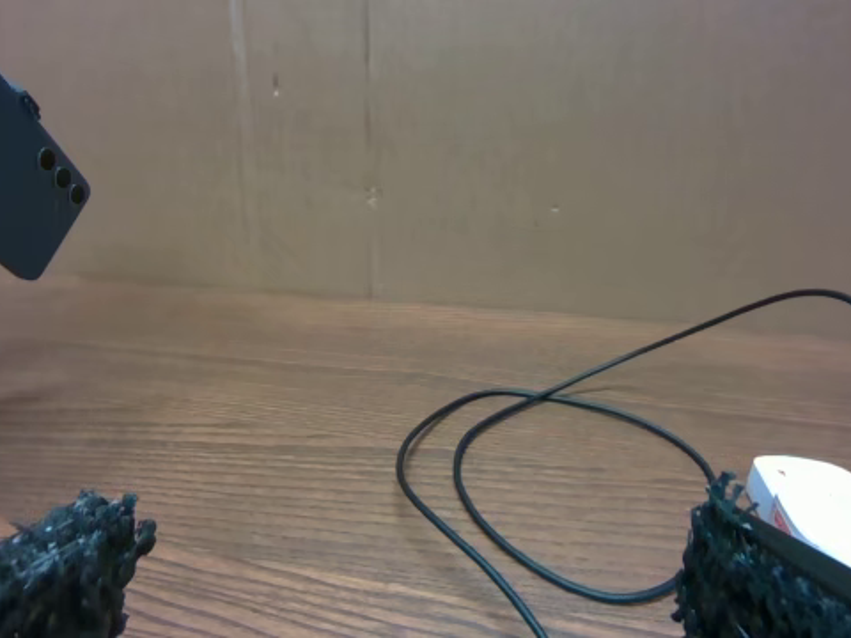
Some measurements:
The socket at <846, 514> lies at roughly 275 mm from the camera.
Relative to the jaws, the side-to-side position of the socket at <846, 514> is 207 mm to the right.
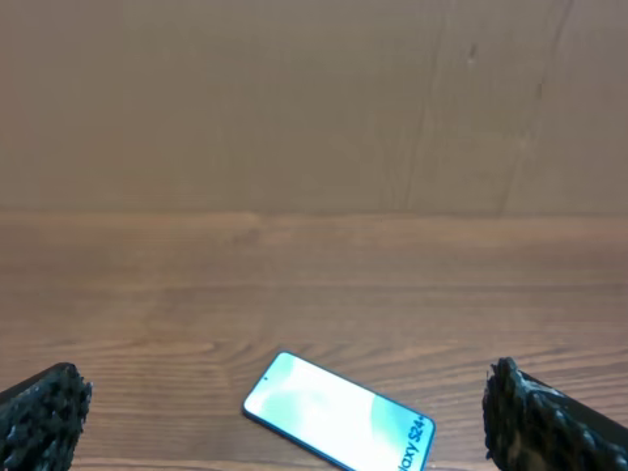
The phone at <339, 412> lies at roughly 371 mm from the camera.
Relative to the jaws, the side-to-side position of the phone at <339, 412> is 42 mm to the right.
